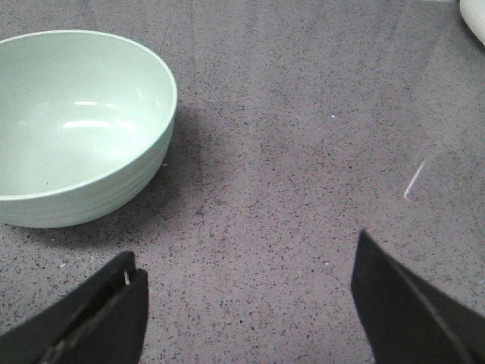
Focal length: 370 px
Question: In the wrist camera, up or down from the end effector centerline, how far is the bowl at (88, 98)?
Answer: 9 millimetres up.

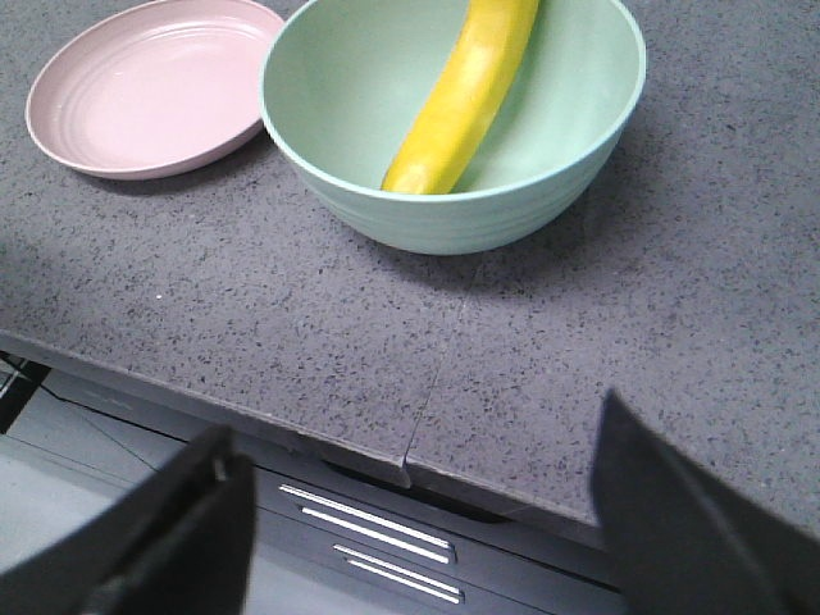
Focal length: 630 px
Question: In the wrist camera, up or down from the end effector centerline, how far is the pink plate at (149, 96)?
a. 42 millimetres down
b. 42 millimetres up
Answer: b

